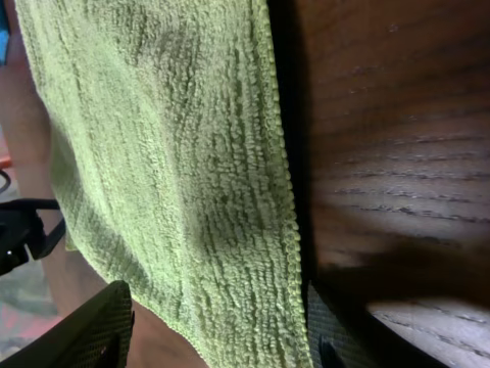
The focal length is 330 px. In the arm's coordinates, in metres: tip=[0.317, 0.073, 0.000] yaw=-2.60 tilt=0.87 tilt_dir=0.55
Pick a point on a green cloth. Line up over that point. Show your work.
Green cloth: at (153, 67)
Spot straight below the gripper: (253, 281)
Offset right in the picture ~ -0.051 m
Offset up in the picture ~ 0.060 m
Picture right, in the arm's axes = (cos(yaw), sin(yaw)) = (cos(-2.60), sin(-2.60)) = (-0.857, -0.516)
Picture up, in the arm's axes = (-sin(yaw), cos(yaw)) = (0.516, -0.857)
Move = offset right * picture right + offset up * picture up = -0.051 * (-0.857, -0.516) + 0.060 * (0.516, -0.857) = (0.075, -0.025) m
New position = tip + move = (0.317, 0.073) + (0.075, -0.025) = (0.392, 0.048) m
Distance to move = sqrt(0.075**2 + (-0.025)**2) = 0.079 m
Lined up before the move (within 0.02 m)? 0.079 >= 0.02, so no
